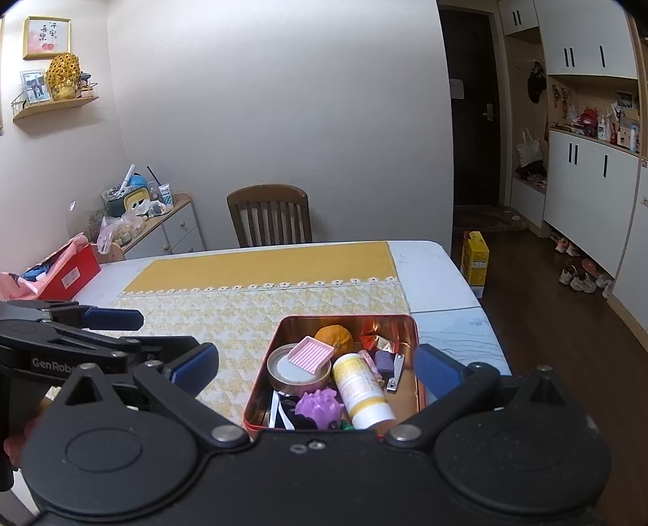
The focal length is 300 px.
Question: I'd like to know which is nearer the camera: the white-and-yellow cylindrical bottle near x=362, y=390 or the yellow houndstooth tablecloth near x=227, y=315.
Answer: The white-and-yellow cylindrical bottle, it seems.

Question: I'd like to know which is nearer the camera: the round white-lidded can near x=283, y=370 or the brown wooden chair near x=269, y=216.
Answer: The round white-lidded can, it seems.

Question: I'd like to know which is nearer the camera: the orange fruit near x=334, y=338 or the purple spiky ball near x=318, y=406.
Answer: The purple spiky ball, it seems.

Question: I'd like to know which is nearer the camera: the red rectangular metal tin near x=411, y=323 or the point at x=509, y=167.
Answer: The red rectangular metal tin near x=411, y=323, it seems.

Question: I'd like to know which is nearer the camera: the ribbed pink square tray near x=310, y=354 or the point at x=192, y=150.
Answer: The ribbed pink square tray near x=310, y=354, it seems.

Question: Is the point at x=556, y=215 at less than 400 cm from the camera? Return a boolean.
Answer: True

